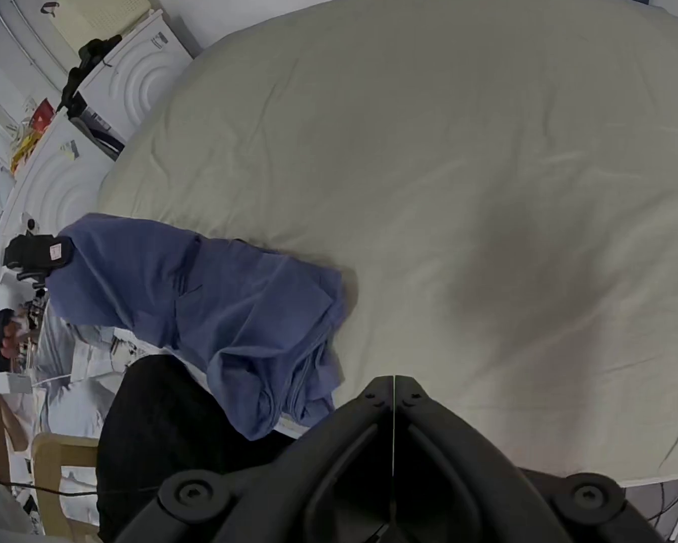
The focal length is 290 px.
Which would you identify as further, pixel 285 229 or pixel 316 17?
pixel 316 17

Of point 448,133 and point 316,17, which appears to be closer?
point 448,133

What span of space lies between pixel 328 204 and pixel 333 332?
14.1 centimetres

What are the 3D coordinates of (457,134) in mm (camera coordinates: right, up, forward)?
(130, 156, 279)

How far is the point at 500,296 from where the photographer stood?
20.9 centimetres

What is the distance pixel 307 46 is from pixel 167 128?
1.467 feet

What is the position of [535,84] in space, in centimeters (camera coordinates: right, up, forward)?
(24.9, 25.0, 25.9)

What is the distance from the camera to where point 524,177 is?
0.23m

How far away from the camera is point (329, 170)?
33.3 centimetres

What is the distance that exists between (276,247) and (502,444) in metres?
0.29

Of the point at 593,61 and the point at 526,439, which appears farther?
the point at 593,61

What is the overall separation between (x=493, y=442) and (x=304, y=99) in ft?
1.69

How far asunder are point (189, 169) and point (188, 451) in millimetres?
468

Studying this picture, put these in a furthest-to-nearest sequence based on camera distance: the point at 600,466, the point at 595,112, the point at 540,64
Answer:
the point at 540,64, the point at 595,112, the point at 600,466

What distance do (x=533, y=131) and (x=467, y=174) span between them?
102mm

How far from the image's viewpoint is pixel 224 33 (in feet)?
3.42

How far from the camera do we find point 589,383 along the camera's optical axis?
0.504 feet

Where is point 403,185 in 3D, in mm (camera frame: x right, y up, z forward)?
(65, 90, 284)

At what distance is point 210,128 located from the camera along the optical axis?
52.0cm

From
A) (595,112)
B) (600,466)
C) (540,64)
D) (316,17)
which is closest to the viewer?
(600,466)

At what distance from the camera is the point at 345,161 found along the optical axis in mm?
329

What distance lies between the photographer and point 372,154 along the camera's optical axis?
0.32 metres

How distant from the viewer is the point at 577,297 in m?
0.18
